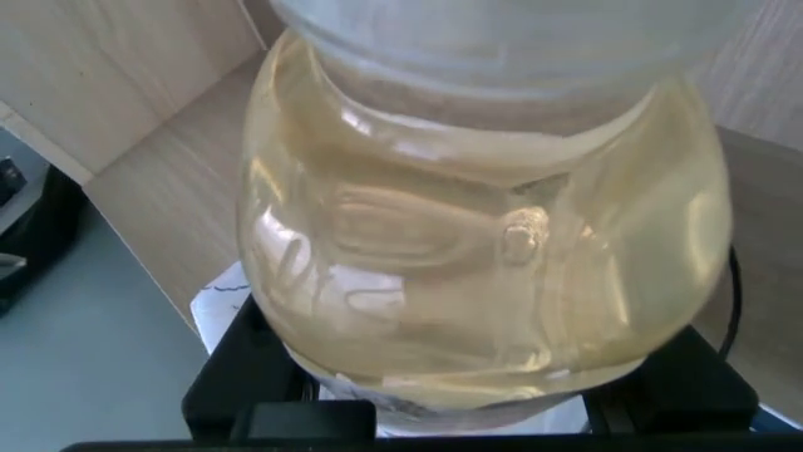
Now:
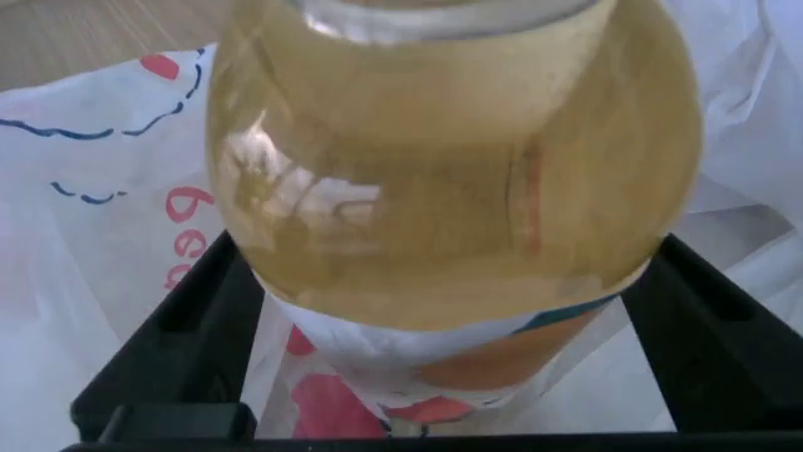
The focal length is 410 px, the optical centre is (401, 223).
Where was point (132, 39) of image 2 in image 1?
[187, 186]
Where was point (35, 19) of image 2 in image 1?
[118, 182]
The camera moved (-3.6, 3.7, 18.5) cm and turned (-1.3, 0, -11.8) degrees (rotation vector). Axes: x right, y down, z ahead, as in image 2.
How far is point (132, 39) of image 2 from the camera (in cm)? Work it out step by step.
In image 1: (187, 186)
Lens distortion: small
With the camera's turn undone = (187, 186) rotated by (1.3, 0, 11.8) degrees = (199, 133)
Parallax in y = 133 - 39 = 94 px
Pixels from centre = 133 - 223 = -90 px
Depth = (focal length × move down - pixels from centre × move ahead) / parallax = (410 × 3.7 - (-90) × 18.5) / 94 = (1517 - (-1665)) / 94 = 3182 / 94 = 33.9 cm
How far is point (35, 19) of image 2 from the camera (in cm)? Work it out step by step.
In image 1: (118, 182)
Lens distortion: small
With the camera's turn undone = (118, 182) rotated by (1.3, 0, 11.8) degrees = (132, 115)
Parallax in x = 132 - 35 = 97 px
Pixels from centre = 132 - 401 = -269 px
Depth = (focal length × move right - pixels from centre × move ahead) / parallax = (410 × (-3.6) - (-269) × 18.5) / 97 = (-1476 - (-4976.5)) / 97 = 3500.5 / 97 = 36.1 cm
